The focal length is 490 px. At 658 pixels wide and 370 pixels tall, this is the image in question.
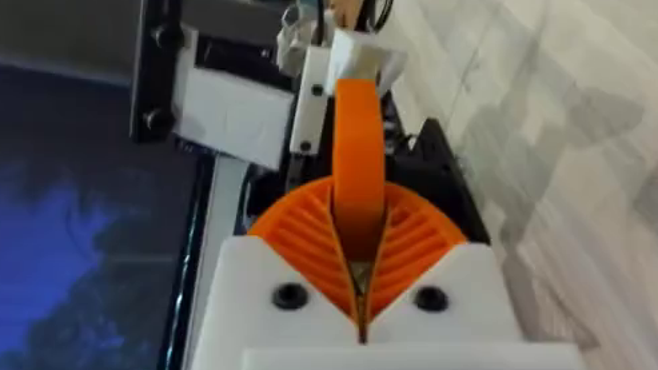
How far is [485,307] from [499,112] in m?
0.357

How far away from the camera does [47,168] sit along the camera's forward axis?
7.805 feet

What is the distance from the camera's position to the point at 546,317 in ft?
1.131

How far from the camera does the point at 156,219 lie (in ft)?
7.725

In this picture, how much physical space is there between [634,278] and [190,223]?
2.248m

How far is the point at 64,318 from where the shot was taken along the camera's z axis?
2.012m

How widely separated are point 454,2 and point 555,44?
0.713 ft

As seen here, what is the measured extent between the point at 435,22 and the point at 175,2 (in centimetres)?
36.2

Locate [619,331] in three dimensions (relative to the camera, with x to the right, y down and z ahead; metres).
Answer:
(0.170, 0.086, 0.283)

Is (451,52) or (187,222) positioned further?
(187,222)

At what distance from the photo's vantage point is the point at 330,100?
0.320m

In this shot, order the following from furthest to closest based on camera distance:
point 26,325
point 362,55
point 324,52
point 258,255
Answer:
point 26,325
point 324,52
point 362,55
point 258,255

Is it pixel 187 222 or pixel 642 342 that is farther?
pixel 187 222

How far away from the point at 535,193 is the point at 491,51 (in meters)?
0.163

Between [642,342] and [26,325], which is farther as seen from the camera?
[26,325]

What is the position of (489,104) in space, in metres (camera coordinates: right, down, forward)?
(0.152, -0.076, 0.456)

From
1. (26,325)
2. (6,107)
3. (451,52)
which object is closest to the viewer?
(451,52)

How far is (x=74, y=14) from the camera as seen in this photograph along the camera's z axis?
2602 millimetres

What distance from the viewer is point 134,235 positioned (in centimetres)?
228.3

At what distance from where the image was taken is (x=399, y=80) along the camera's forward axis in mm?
703

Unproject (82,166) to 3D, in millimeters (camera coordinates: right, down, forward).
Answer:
(-1204, -94, 2436)

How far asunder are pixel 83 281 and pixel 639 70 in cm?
224.6

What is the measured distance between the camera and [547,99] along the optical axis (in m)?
0.373
